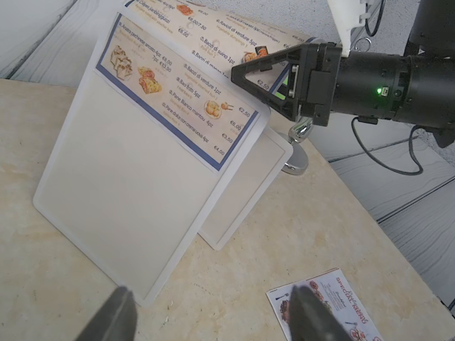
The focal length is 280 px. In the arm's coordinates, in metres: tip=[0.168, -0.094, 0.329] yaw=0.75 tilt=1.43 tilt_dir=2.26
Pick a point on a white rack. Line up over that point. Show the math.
White rack: at (121, 181)
Spot straight below the gripper: below the image
Gap right in the image ≈ -0.033 m
Gap up in the image ≈ 0.211 m
Image right, in the arm's axes = (cos(yaw), sin(yaw)) = (cos(0.75), sin(0.75)) = (0.732, 0.682)
Image up, in the arm's axes = (-sin(yaw), cos(yaw)) = (-0.682, 0.732)
Move = gap right · image right + gap up · image up = -0.033 · (0.732, 0.682) + 0.211 · (-0.682, 0.732) = (-0.168, 0.132) m
New position = tip + move = (0.168, -0.094) + (-0.168, 0.132) = (0.000, 0.038) m
Distance to move = √((-0.168)² + 0.132²) = 0.214 m
Lined up before moving (within 0.02 m)? 0.214 ≥ 0.02, so no
